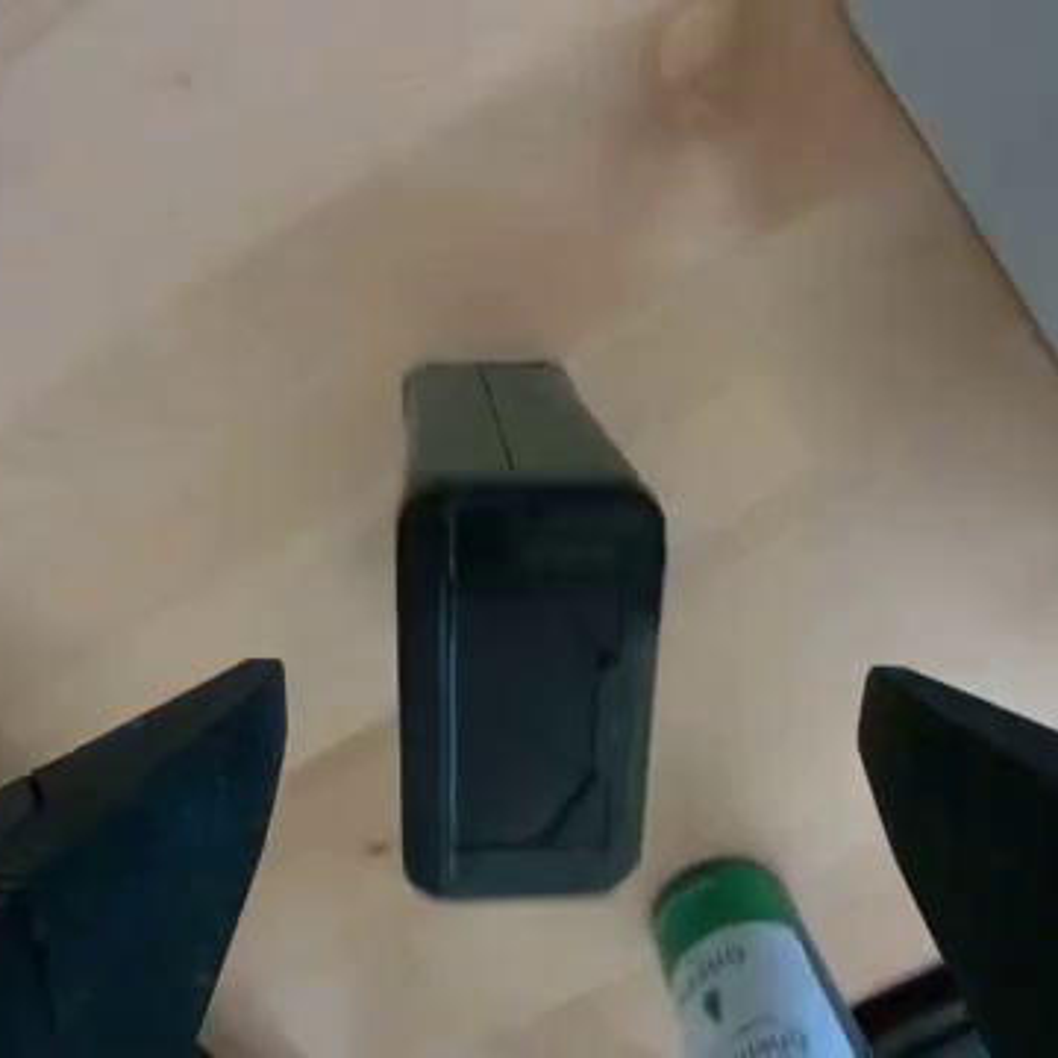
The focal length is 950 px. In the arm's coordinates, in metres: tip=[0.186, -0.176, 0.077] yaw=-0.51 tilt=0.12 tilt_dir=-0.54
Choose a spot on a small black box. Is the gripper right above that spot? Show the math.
Small black box: at (530, 618)
Spot straight below the gripper: (566, 695)
Offset right in the picture ≈ -0.004 m
Offset up in the picture ≈ 0.010 m
Picture right, in the arm's axes = (cos(yaw), sin(yaw)) = (cos(-0.51), sin(-0.51)) = (0.873, -0.488)
Picture up, in the arm's axes = (-sin(yaw), cos(yaw)) = (0.488, 0.873)
Move = offset right × picture right + offset up × picture up = -0.004 × (0.873, -0.488) + 0.010 × (0.488, 0.873) = (0.001, 0.011) m
Goal = tip + move = (0.186, -0.176) + (0.001, 0.011) = (0.187, -0.165) m
Length of the move = √(0.001² + 0.011²) = 0.011 m
Lined up (within 0.02 m)? 0.011 < 0.02, so yes
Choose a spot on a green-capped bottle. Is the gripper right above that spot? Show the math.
Green-capped bottle: at (739, 968)
Spot straight below the gripper: (566, 695)
Offset right in the picture ≈ 0.053 m
Offset up in the picture ≈ -0.103 m
Picture right, in the arm's axes = (cos(yaw), sin(yaw)) = (cos(-0.51), sin(-0.51)) = (0.873, -0.488)
Picture up, in the arm's axes = (-sin(yaw), cos(yaw)) = (0.488, 0.873)
Move = offset right × picture right + offset up × picture up = 0.053 × (0.873, -0.488) + (-0.103) × (0.488, 0.873) = (-0.004, -0.116) m
Goal = tip + move = (0.186, -0.176) + (-0.004, -0.116) = (0.182, -0.292) m
Length of the move = √((-0.004)² + (-0.116)²) = 0.116 m
Lined up (within 0.02 m)? 0.116 ≥ 0.02, so no
